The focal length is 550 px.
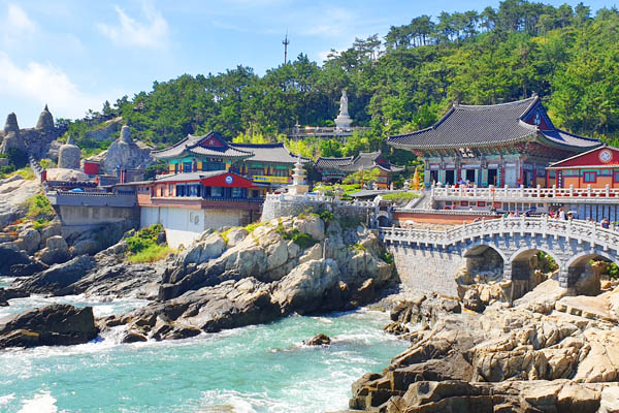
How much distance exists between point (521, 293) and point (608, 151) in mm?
13356

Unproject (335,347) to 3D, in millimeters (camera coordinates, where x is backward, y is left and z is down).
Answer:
(-30594, -1454, 7782)

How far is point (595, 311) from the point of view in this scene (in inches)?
1068

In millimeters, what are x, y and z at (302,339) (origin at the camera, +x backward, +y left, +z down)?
(-32281, 391, 7730)

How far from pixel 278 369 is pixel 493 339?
10422 millimetres

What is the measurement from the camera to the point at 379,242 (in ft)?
145

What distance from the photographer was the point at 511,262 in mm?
34969

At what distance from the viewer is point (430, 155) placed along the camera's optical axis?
171ft

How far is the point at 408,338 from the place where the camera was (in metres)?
31.8

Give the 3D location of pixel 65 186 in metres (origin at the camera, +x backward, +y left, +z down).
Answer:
(-63.62, 28.04, -2.31)

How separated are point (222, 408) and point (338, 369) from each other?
6.74 m

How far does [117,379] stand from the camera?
2608 centimetres

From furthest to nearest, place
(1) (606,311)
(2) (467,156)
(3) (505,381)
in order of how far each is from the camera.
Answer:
(2) (467,156)
(1) (606,311)
(3) (505,381)

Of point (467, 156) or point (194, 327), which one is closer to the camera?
point (194, 327)

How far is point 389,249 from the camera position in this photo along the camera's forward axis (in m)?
43.6

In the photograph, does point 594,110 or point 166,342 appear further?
point 594,110

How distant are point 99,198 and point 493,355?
46533mm

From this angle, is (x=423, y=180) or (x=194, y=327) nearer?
(x=194, y=327)

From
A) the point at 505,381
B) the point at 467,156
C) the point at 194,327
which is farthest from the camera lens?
the point at 467,156

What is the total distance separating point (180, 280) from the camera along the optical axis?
133ft

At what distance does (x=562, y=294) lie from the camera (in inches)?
1250

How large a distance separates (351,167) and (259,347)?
3580 cm

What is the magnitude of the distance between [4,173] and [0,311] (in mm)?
42537
